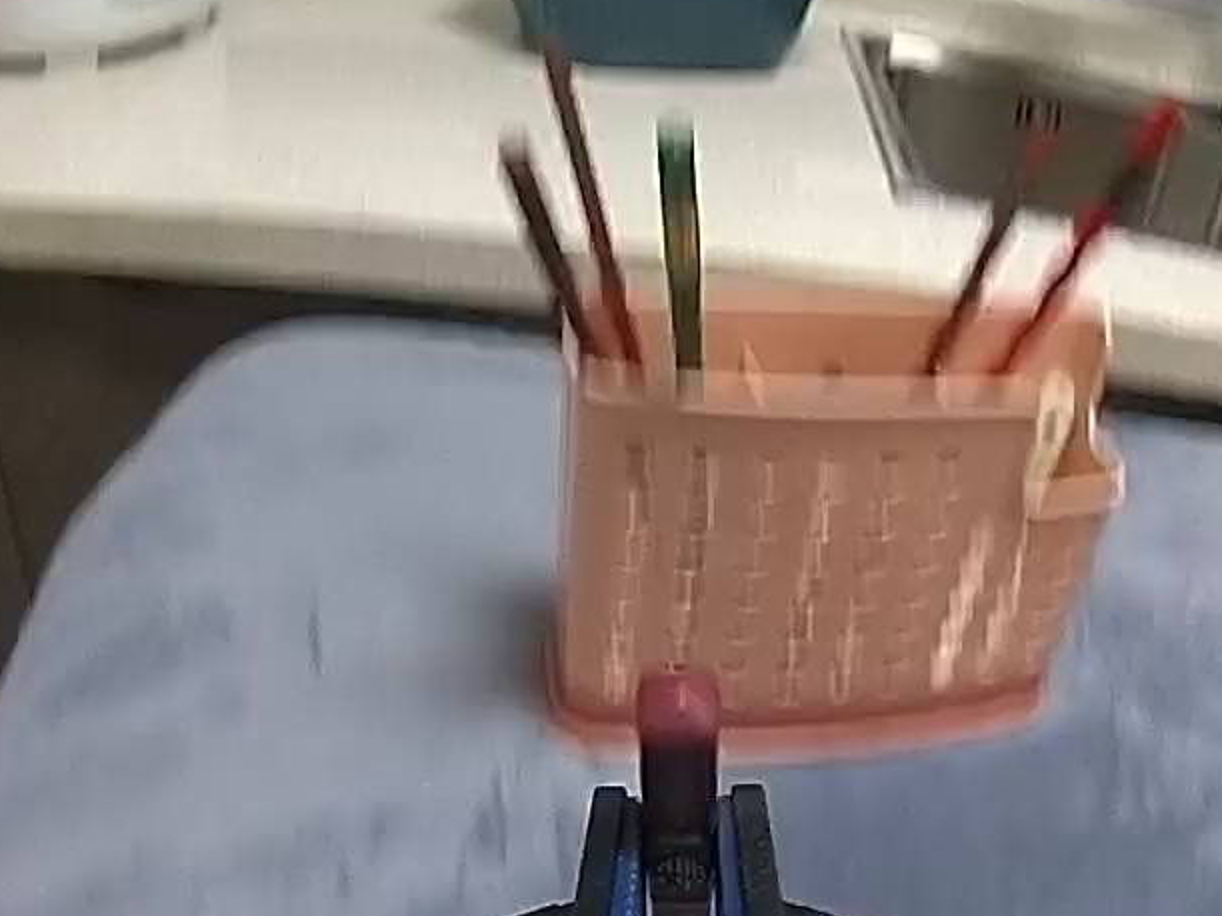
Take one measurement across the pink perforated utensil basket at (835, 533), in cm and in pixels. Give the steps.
Actual size: about 15.9 cm
Edges: (821, 750), (853, 293)
Size in the image = sqrt((853 - 821)^2 + (750 - 293)^2) = 458 px
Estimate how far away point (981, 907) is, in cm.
37.3
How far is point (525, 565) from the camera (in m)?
0.49
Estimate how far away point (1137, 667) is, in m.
0.47
